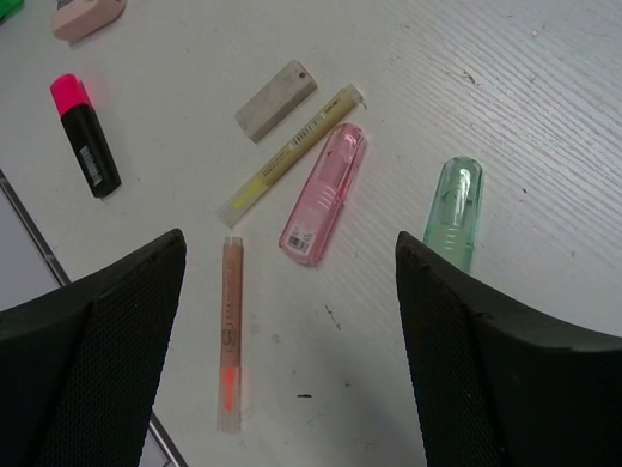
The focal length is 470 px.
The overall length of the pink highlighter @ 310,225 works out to 0.085 meters.
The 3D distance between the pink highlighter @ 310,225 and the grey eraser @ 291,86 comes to 0.087 meters.
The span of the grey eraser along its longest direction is 0.054 meters.
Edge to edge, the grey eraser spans 0.024 meters.
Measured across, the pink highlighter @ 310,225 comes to 0.025 meters.
